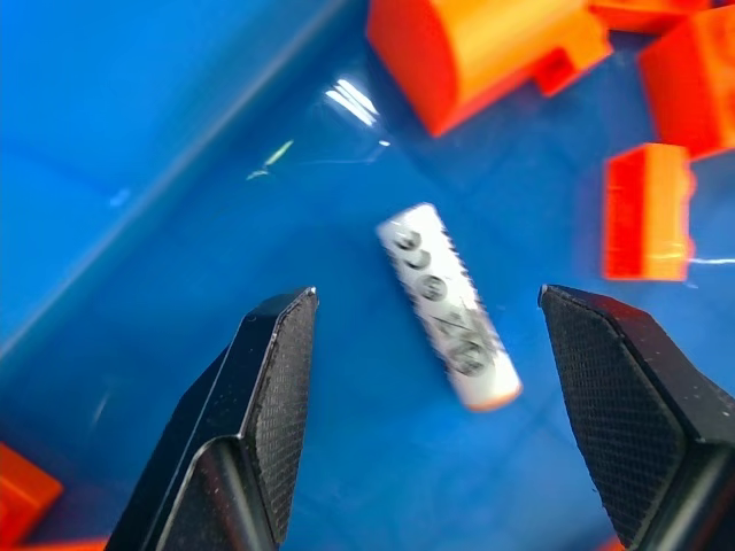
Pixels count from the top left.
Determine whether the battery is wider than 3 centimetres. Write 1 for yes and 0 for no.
0
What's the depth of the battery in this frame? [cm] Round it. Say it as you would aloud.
eleven centimetres
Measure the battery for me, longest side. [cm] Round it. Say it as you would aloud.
six centimetres
